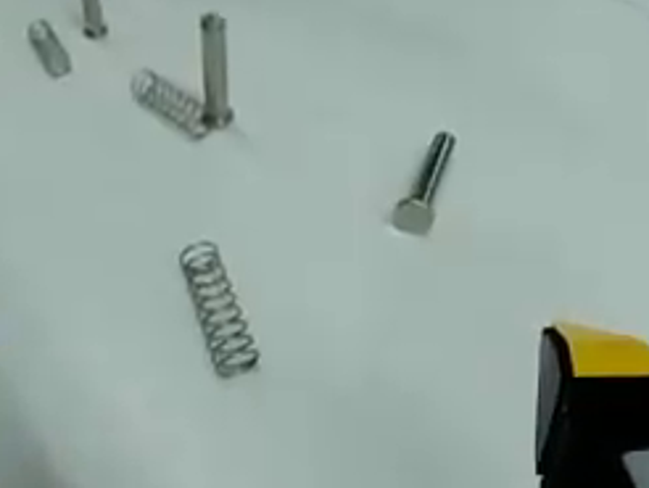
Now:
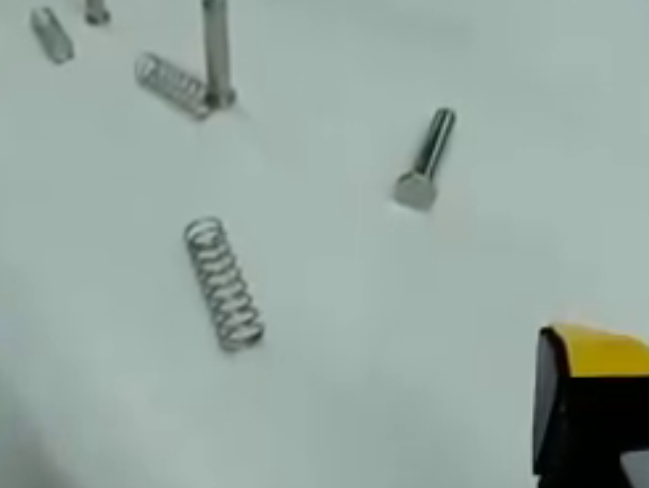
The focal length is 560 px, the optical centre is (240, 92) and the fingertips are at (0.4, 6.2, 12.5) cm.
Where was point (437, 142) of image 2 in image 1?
[435, 167]
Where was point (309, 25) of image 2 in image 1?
[309, 42]
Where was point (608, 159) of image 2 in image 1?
[606, 179]
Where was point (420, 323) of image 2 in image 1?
[417, 346]
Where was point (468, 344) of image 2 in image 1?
[464, 365]
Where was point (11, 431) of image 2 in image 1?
[9, 437]
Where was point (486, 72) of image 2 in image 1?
[485, 88]
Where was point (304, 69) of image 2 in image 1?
[303, 88]
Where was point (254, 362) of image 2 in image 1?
[249, 386]
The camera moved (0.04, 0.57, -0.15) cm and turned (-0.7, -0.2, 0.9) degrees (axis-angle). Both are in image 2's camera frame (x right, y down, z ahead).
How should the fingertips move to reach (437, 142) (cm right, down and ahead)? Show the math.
Match in image 1: (435, 167)
Lens distortion: too large to triangulate
Depth ~ 24.0 cm
Right of the camera ~ 8.8 cm
Down from the camera ~ 2.3 cm
From the fingertips = (right, down, depth) - fingertips = (8.8, 2.3, 24.0) - (0.4, 6.2, 12.5) = (8.4, -3.9, 11.5) cm
Would the fingertips close on that exact spot? no
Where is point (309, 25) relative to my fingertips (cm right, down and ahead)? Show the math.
Match in image 1: (309, 42)
Lens distortion: small
With the camera's turn undone = (309, 42) rotated by (0.7, 0.2, -0.9) degrees = (310, 34)
Shift in y = 34 - 25 = 9 px, too small to triangulate
Depth ~ 34.6 cm
Right of the camera = (x - centre x) * depth / focal length = (309 - 240) * 34.6 / 560 = 4.3 cm
Down from the camera = (y - centre y) * depth / focal length = (25 - 92) * 34.6 / 560 = -4.1 cm
From the fingertips = (right, down, depth) - fingertips = (4.3, -4.1, 34.6) - (0.4, 6.2, 12.5) = (3.9, -10.3, 22.1) cm
Would the fingertips close on that exact spot? no
